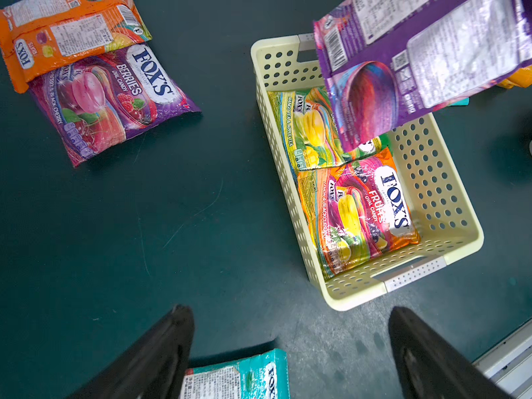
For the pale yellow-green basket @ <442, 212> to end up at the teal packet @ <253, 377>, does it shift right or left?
left
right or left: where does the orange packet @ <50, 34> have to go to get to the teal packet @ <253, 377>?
right
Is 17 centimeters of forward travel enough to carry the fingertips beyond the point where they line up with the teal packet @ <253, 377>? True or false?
true
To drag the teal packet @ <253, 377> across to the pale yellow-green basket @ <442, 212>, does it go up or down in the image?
up
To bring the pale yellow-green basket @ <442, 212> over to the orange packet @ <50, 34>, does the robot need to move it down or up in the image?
up
